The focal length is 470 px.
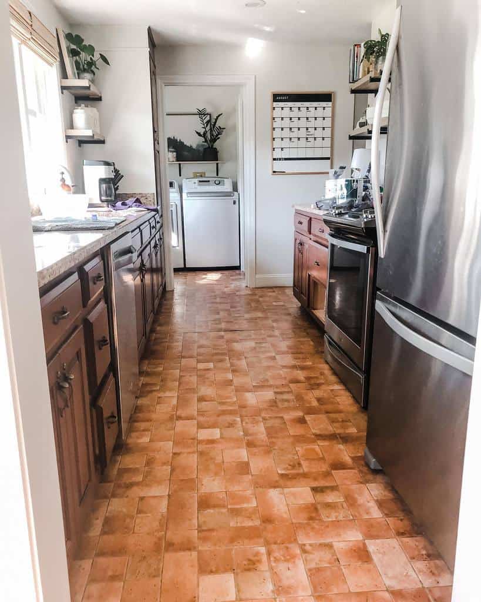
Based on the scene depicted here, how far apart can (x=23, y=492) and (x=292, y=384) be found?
75.9 inches

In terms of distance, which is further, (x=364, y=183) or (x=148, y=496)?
(x=364, y=183)

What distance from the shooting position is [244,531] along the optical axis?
1.44 m

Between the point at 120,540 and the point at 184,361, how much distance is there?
1529mm

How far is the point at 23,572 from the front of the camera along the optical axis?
28.7 inches

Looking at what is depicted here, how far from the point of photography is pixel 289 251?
496 cm

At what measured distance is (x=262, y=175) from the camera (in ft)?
15.7

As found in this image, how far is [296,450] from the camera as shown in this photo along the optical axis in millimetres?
1892

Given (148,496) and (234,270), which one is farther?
(234,270)

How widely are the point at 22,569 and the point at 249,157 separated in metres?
4.45

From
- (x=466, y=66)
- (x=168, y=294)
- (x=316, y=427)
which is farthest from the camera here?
(x=168, y=294)

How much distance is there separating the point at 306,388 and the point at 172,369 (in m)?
0.81

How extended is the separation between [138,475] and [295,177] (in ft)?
12.3

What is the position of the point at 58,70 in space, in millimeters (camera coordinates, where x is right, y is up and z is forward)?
(-1317, 1668, 3367)

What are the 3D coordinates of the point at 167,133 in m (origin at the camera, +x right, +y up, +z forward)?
(-1.00, 2.30, 6.39)

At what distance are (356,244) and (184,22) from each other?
272cm

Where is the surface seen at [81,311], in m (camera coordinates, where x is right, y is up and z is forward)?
(-0.47, -0.03, 1.36)

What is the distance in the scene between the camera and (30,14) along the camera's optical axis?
2.77 metres

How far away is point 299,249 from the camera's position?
3.79 m

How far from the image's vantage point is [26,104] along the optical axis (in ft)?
9.51

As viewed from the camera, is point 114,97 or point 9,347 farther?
point 114,97

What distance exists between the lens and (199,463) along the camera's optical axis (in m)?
1.80

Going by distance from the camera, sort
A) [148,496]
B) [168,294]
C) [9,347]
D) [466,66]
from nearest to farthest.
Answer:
[9,347], [466,66], [148,496], [168,294]
